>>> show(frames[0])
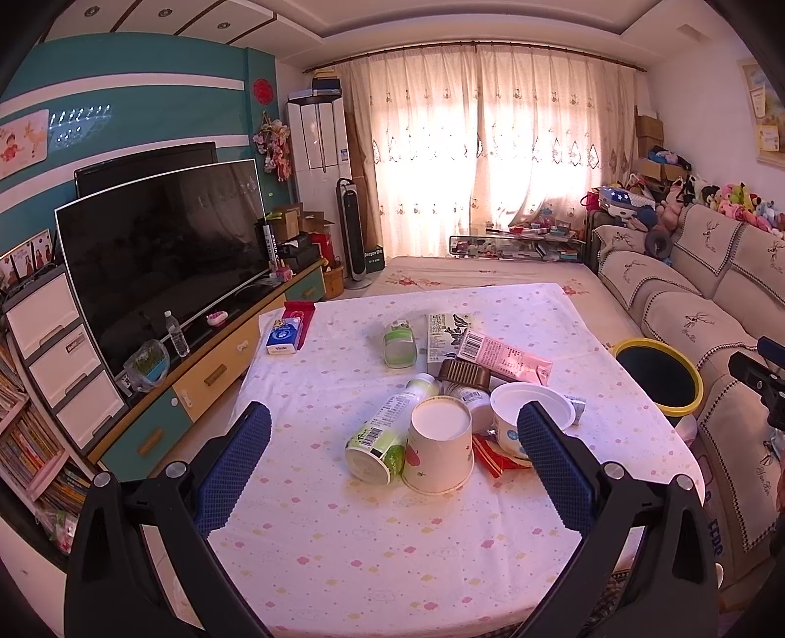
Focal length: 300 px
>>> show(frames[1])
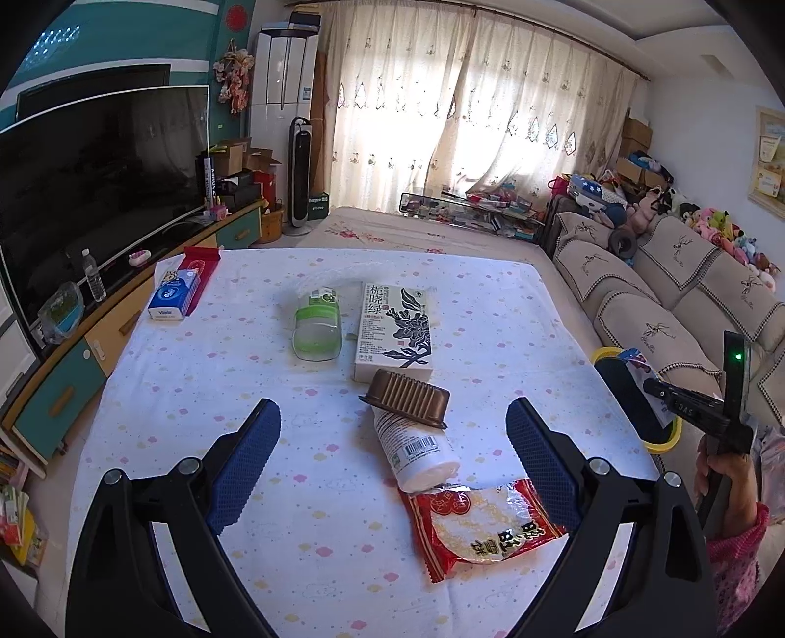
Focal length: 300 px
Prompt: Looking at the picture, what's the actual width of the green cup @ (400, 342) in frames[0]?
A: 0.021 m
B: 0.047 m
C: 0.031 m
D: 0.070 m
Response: B

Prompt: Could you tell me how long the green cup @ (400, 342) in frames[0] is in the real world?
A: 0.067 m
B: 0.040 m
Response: A

